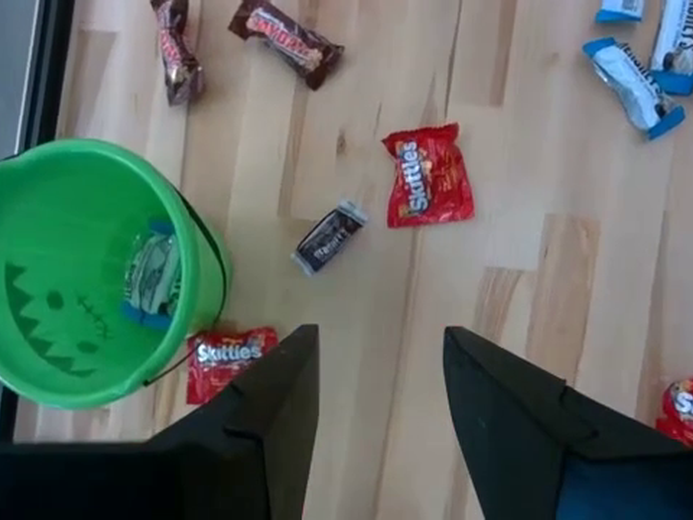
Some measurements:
Sliding a ruler held flat across the picture from its top edge downward, which of the red packet at (430, 194) or the small dark sweet at (312, 55) does the ruler reach first?
A: the small dark sweet
B: the red packet
A
If the red packet at (430, 194) and the small dark sweet at (312, 55) traded places in a tray, with the small dark sweet at (312, 55) moving to where the red packet at (430, 194) is, which way in the image would the small dark sweet at (312, 55) move, right or left?
A: right
B: left
A
Which edge of the image, right or left, should be trimmed inward to remove the red packet at (430, 194) while keeping the small dark sweet at (312, 55)?
A: left
B: right
B
